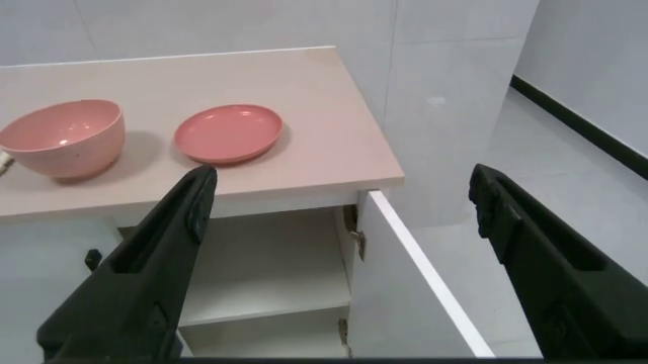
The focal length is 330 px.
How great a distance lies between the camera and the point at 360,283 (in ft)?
1.875

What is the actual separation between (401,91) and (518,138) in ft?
3.304

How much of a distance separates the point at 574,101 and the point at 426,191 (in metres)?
1.010

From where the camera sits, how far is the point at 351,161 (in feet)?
1.547

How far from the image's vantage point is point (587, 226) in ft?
4.221

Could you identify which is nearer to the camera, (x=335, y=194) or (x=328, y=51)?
(x=335, y=194)

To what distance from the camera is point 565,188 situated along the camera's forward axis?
1.430 meters

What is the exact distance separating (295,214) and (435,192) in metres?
0.694

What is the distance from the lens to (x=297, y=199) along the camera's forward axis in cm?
45.4

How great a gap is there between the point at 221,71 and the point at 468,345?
726 millimetres

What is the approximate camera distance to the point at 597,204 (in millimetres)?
1360

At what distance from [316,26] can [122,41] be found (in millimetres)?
497

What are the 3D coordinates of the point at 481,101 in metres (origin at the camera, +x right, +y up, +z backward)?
(0.534, 0.269, -1.097)

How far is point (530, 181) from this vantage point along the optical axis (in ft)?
4.822

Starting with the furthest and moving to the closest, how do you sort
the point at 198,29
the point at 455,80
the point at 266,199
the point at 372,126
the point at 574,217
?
the point at 574,217 → the point at 455,80 → the point at 198,29 → the point at 372,126 → the point at 266,199

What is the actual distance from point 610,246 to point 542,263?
5.074 ft

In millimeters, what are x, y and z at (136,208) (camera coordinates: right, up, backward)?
(-237, -34, -426)

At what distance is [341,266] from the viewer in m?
0.752

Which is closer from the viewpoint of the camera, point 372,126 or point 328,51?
point 372,126

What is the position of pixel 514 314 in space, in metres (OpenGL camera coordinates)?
(0.625, -0.428, -1.060)

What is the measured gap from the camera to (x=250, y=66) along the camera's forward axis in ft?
2.608

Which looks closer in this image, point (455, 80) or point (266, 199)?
point (266, 199)

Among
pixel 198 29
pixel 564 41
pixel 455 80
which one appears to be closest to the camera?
pixel 198 29
